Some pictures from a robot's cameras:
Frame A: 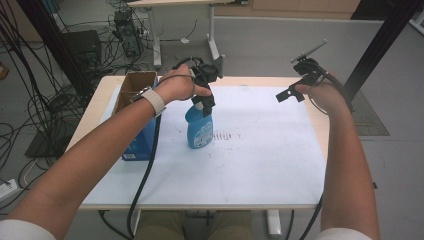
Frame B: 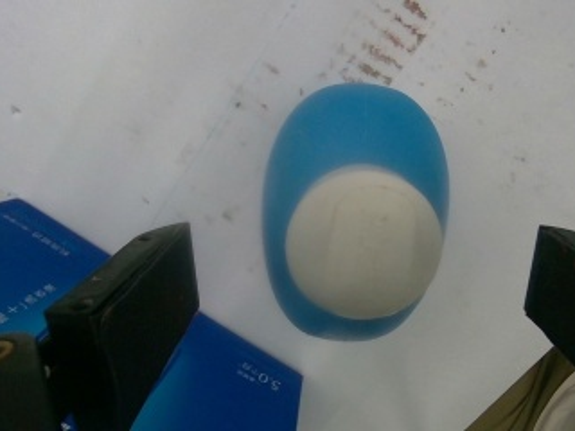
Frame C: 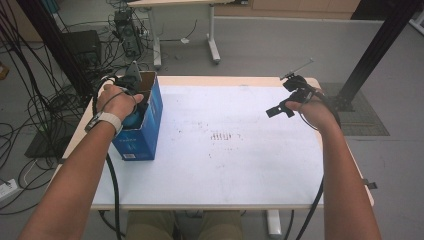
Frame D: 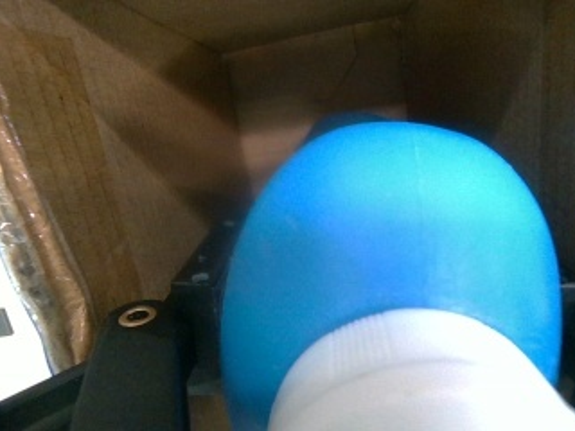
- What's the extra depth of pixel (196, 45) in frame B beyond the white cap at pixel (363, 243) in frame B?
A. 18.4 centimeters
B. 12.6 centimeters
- A.
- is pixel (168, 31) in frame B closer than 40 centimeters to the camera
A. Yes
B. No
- A.
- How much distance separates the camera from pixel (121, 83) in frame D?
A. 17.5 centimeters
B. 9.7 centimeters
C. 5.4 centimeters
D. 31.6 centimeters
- B.
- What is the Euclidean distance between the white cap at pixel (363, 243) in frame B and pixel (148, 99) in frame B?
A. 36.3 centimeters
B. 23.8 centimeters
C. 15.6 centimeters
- B.
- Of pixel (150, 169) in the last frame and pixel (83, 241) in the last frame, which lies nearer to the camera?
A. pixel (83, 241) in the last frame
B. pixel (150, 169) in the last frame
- A.
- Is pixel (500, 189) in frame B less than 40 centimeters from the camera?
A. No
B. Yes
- B.
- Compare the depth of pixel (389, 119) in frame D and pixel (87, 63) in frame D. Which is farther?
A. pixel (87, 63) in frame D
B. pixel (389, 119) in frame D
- B.
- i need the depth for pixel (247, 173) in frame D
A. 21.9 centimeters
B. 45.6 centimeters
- A.
